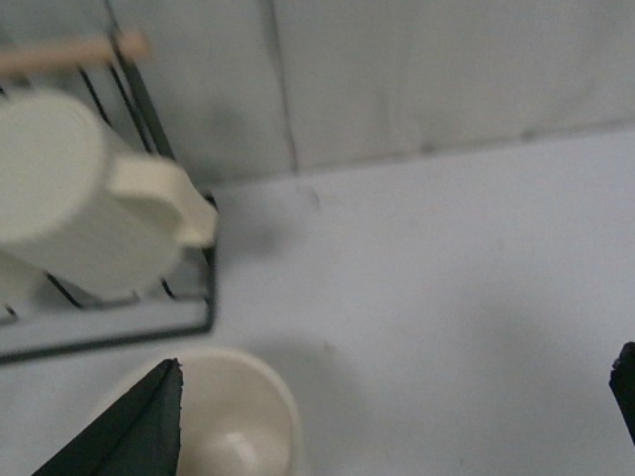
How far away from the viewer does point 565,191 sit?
38.6 centimetres
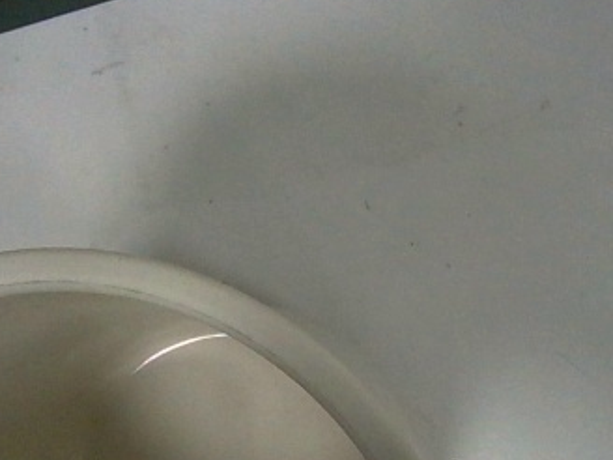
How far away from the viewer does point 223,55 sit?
19.3 centimetres
